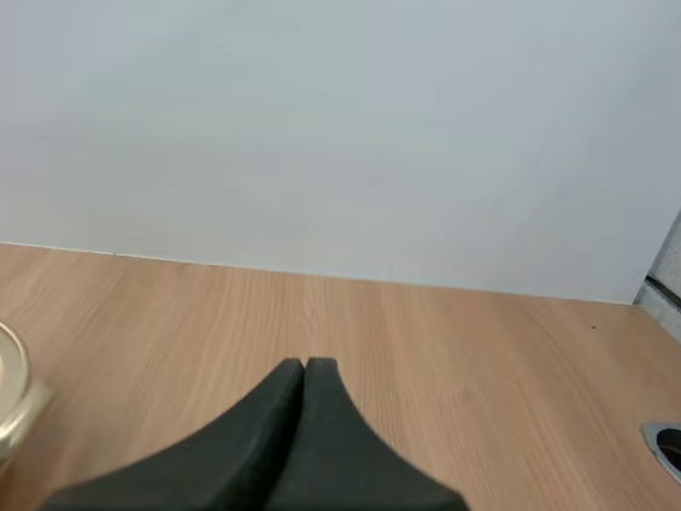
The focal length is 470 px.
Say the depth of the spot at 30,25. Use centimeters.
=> Roughly 39 centimeters
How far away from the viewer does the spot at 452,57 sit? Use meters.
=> Roughly 0.42 meters
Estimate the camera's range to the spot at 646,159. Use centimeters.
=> Roughly 47 centimeters
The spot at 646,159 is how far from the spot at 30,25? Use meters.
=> Roughly 0.59 meters
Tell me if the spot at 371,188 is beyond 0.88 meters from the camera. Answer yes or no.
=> No
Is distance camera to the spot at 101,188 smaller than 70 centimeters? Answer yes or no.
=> Yes
